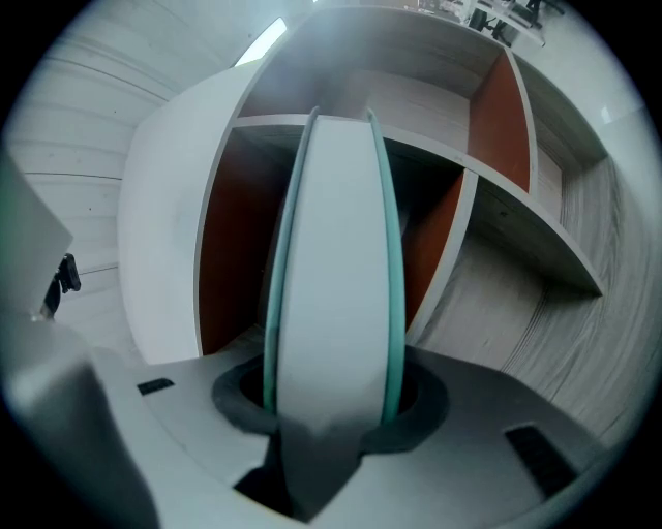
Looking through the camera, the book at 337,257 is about 7 centimeters away.
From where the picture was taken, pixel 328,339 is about 6 centimeters away.
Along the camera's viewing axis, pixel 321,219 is 8 centimeters out.
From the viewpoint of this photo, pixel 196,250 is 14 centimeters away.
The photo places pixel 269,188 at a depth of 21 centimeters.
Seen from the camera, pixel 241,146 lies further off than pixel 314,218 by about 5 centimeters.
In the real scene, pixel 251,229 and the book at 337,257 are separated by 18 centimeters, point to point.
